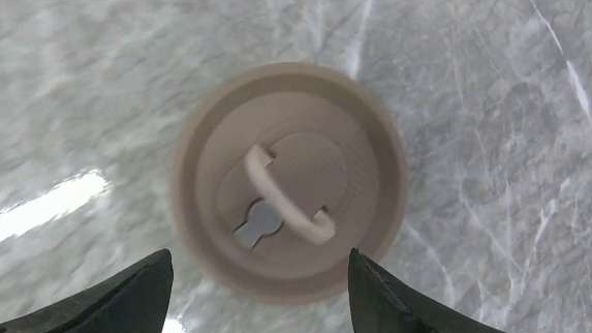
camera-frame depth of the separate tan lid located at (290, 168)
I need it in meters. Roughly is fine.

The depth is 0.19 m.

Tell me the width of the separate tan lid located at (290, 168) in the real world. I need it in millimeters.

About 113 mm.

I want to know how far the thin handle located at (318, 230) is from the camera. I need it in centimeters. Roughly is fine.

Roughly 18 cm from the viewpoint.

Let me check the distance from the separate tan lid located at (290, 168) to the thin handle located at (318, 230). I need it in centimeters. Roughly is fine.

Around 3 cm, point to point.

